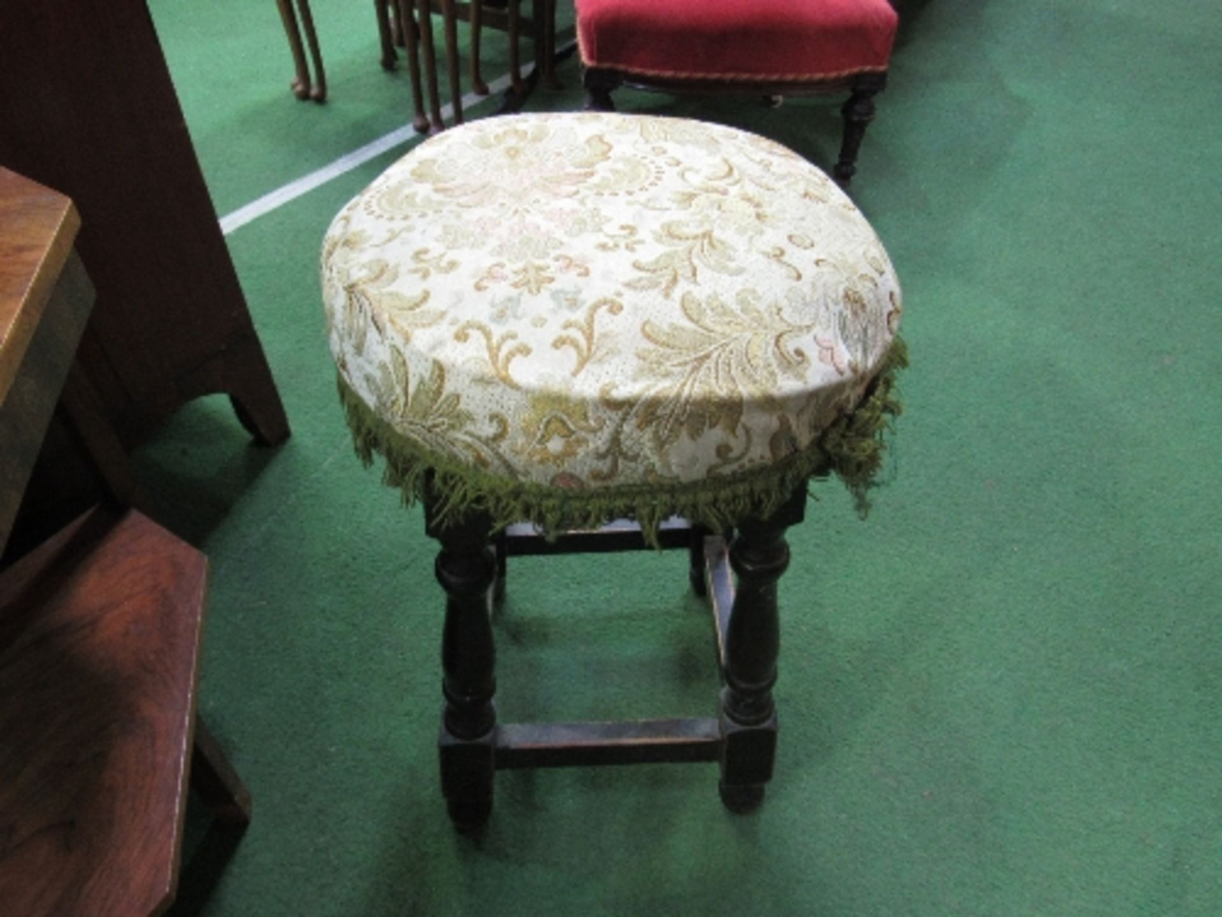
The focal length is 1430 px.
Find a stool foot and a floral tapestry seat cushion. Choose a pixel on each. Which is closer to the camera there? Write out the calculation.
Stool foot: pixel (467, 779), depth ≈ 118.4 cm
Floral tapestry seat cushion: pixel (610, 318), depth ≈ 90.8 cm
Depths: 90.8 < 118.4
Answer: floral tapestry seat cushion
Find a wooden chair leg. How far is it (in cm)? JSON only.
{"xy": [468, 669], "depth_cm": 112.0}
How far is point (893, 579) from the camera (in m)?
1.445
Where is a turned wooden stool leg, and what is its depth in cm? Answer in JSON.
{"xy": [754, 656], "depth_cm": 112.4}
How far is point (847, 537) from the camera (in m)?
1.488
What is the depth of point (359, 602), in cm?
141.4
